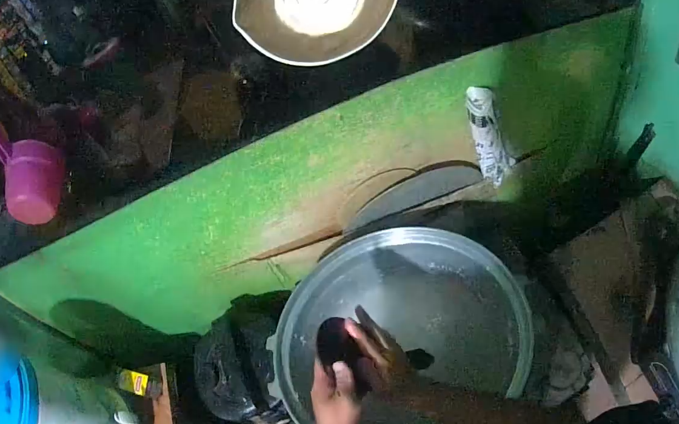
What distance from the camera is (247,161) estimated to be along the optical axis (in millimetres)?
652

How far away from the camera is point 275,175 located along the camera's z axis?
695 mm

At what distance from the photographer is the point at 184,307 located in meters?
1.00

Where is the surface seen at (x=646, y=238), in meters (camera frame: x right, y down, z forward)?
(0.813, 0.095, 0.739)

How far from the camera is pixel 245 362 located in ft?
2.56

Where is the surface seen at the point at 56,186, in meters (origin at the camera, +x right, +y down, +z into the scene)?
(-0.430, -0.026, 0.445)

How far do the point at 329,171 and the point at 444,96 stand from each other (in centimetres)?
27.3

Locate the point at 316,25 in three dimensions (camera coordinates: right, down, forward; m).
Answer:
(-0.032, -0.259, 0.473)

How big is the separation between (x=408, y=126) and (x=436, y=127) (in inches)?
2.62

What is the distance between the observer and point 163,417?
0.79m

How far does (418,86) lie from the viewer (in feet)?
2.14

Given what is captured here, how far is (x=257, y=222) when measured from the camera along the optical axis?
0.78 m

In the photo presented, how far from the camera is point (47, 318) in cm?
95.9

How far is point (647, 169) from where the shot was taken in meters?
0.91
